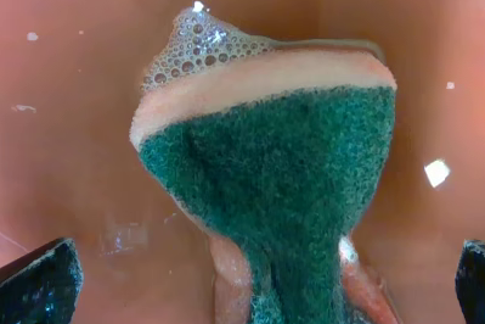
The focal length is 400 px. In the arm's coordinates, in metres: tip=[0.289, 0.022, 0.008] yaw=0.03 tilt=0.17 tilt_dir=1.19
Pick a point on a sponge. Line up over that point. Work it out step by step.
Sponge: at (271, 154)
Going straight down, the gripper lands at: (265, 261)
Error right in the image ≈ 0.001 m
Error up in the image ≈ 0.032 m
Image right, in the arm's axes = (cos(yaw), sin(yaw)) = (cos(0.03), sin(0.03)) = (1.000, 0.030)
Image up, in the arm's axes = (-sin(yaw), cos(yaw)) = (-0.030, 1.000)
Move = error right × image right + error up × image up = 0.001 × (1.000, 0.030) + 0.032 × (-0.030, 1.000) = (0.000, 0.032) m
Goal = tip + move = (0.289, 0.022) + (0.000, 0.032) = (0.289, 0.054) m
Length of the move = √(0.000² + 0.032²) = 0.032 m
Lined up to begin with (within 0.02 m)? 0.032 ≥ 0.02, so no
